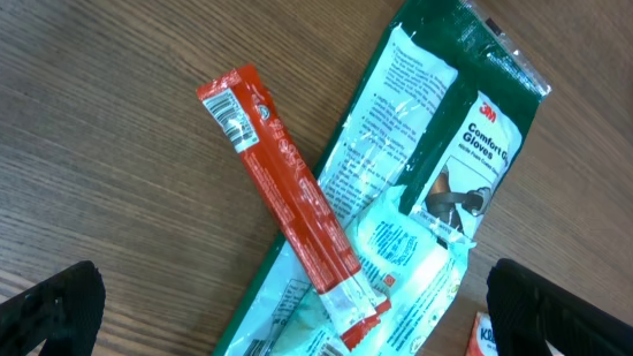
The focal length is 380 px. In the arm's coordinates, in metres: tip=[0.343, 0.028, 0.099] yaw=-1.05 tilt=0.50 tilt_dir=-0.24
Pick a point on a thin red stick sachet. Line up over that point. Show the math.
Thin red stick sachet: at (234, 97)
Spot straight below the gripper: (221, 192)
Offset right in the image ≈ 0.005 m
Offset up in the image ≈ 0.050 m
Image right, in the arm's axes = (cos(yaw), sin(yaw)) = (cos(-1.05), sin(-1.05)) = (0.498, -0.867)
Image up, in the arm's axes = (-sin(yaw), cos(yaw)) = (0.867, 0.498)
Move = offset right * image right + offset up * image up = 0.005 * (0.498, -0.867) + 0.050 * (0.867, 0.498) = (0.046, 0.021) m
New position = tip + move = (0.343, 0.028) + (0.046, 0.021) = (0.389, 0.049) m
Length of the move = sqrt(0.046^2 + 0.021^2) = 0.051 m
Already lined up (within 0.02 m)? 0.051 >= 0.02, so no
